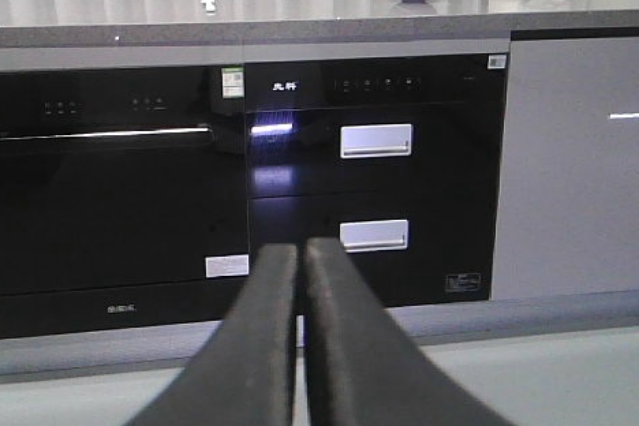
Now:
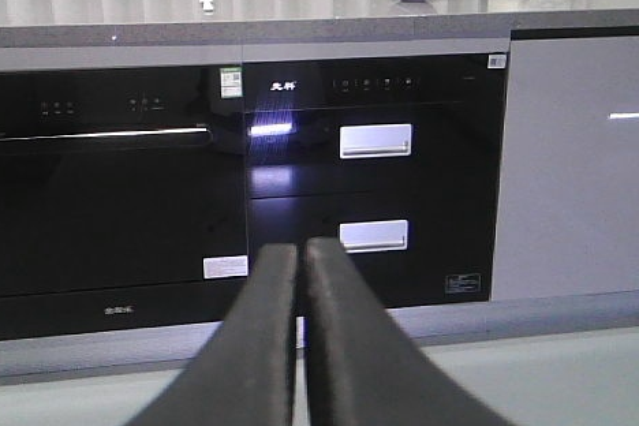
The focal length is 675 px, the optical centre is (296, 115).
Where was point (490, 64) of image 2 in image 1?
[490, 65]
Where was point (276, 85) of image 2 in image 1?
[277, 85]
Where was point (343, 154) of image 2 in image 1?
[343, 154]
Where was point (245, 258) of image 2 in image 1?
[246, 257]
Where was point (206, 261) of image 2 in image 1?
[208, 260]
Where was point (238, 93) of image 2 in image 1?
[239, 93]
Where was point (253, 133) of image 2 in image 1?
[254, 132]
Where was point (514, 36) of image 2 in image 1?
[514, 36]
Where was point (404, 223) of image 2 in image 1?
[405, 222]
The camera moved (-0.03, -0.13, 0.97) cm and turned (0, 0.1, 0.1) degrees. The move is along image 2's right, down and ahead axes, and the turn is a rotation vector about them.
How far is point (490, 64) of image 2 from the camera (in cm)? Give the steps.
Same point in image 1: (490, 65)
Lens distortion: small
Without the rotation = (490, 65) rotated by (0, -0.1, -0.1) degrees = (489, 65)
Shift in x = 489 − 490 = -1 px, too small to triangulate
Depth by eye ≈ 147.5 cm
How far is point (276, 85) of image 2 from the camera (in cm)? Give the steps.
Same point in image 1: (277, 85)
Lens distortion: small
Without the rotation = (277, 85) rotated by (0, -0.1, -0.1) degrees = (276, 85)
Shift in x = 276 − 276 = 0 px, too small to triangulate
Depth by eye ≈ 142.6 cm
